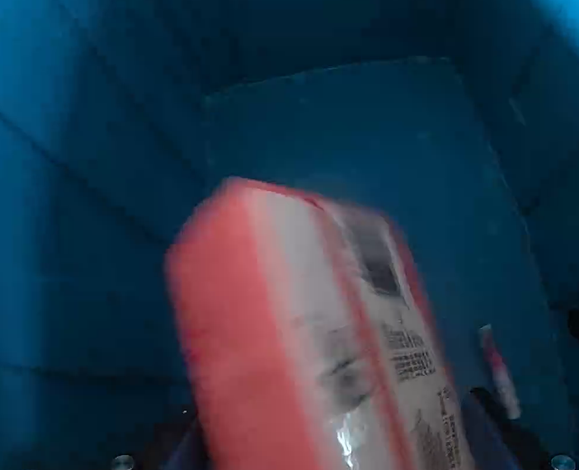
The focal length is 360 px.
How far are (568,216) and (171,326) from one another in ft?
1.075

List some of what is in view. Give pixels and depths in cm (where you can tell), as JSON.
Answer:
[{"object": "pink-and-white tissue pack", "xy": [325, 390]}, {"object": "blue bin", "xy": [48, 226], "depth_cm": 15.1}, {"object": "tube", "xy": [498, 373], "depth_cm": 24.9}]

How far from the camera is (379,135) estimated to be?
362 mm

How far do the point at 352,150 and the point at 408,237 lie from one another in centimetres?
10.7

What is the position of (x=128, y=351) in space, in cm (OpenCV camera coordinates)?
(-9.7, 6.4, 19.0)

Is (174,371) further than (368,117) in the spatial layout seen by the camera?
No

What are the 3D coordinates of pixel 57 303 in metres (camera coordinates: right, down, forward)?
(-0.112, 0.027, 0.146)

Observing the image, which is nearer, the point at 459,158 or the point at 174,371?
the point at 174,371

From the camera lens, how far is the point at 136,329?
20.6 cm

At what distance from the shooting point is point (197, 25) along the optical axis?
330 millimetres

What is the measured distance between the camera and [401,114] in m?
0.368

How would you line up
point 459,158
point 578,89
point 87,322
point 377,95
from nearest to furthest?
point 87,322, point 578,89, point 459,158, point 377,95

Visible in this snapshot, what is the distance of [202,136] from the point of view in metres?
0.391

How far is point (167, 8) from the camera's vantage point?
0.300 m

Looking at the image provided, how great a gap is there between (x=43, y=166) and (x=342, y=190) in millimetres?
261

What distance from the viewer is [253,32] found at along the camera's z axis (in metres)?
0.352

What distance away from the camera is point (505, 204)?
1.034 feet

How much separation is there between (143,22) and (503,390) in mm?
458
